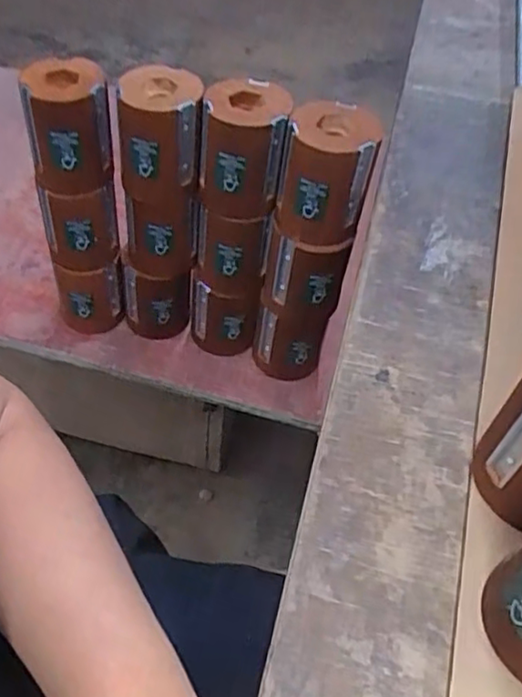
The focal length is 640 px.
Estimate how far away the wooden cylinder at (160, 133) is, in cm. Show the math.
Edge pixels: (159, 64), (159, 201)
True span ~ 12.7 cm
Span in pixels = 201 - 64 = 137 px
Depth = focal length * true span / span in pixels = 640 * 12.7 / 137 = 59.3 cm
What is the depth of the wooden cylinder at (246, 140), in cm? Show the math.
Edge pixels: (252, 79), (225, 216)
True span ~ 12.9 cm
Span in pixels = sqrt((252 - 225)**2 + (216 - 79)**2) = 140 px
Depth = focal length * true span / span in pixels = 640 * 12.9 / 140 = 59.0 cm
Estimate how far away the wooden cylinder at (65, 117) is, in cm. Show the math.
Edge pixels: (54, 57), (77, 194)
True span ~ 13.2 cm
Span in pixels = sqrt((77 - 54)**2 + (194 - 57)**2) = 139 px
Depth = focal length * true span / span in pixels = 640 * 13.2 / 139 = 60.8 cm
